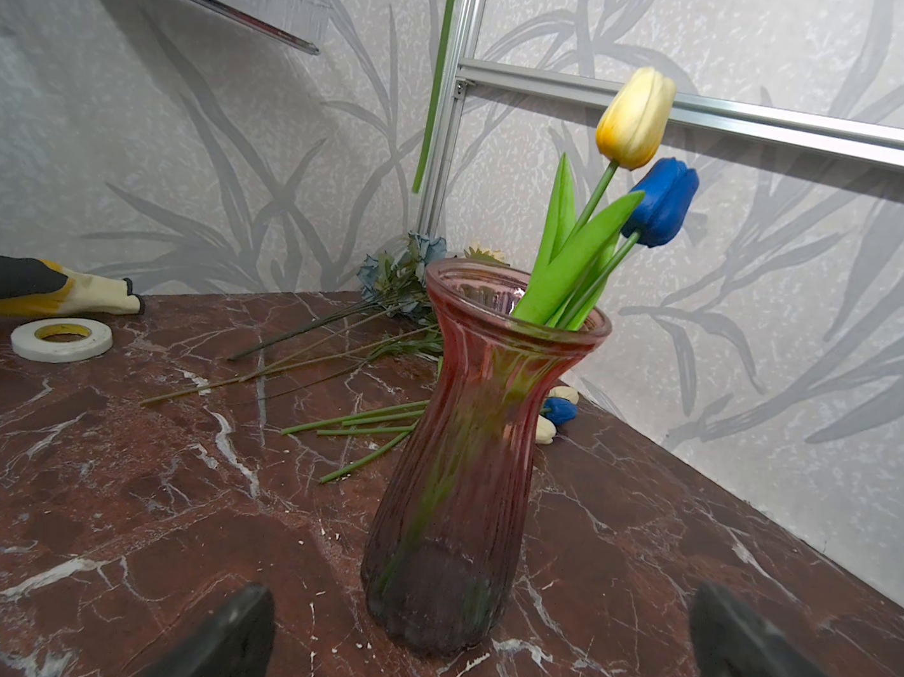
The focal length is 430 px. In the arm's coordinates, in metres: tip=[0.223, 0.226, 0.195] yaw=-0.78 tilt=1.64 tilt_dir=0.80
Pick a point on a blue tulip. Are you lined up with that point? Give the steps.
Blue tulip: pixel (663, 200)
Going straight down, the gripper lands: below the picture
Offset right in the picture ≈ 0.080 m
Offset up in the picture ≈ 0.166 m
Picture right, in the arm's axes = (cos(yaw), sin(yaw)) = (cos(-0.78), sin(-0.78)) = (0.711, -0.703)
Picture up, in the arm's axes = (-sin(yaw), cos(yaw)) = (0.703, 0.711)
Move = offset right · picture right + offset up · picture up = 0.080 · (0.711, -0.703) + 0.166 · (0.703, 0.711) = (0.174, 0.062) m
Target = tip + move = (0.223, 0.226) + (0.174, 0.062) = (0.397, 0.288) m
Distance to move = √(0.174² + 0.062²) = 0.185 m
Lined up (within 0.02 m)? 0.185 ≥ 0.02, so no
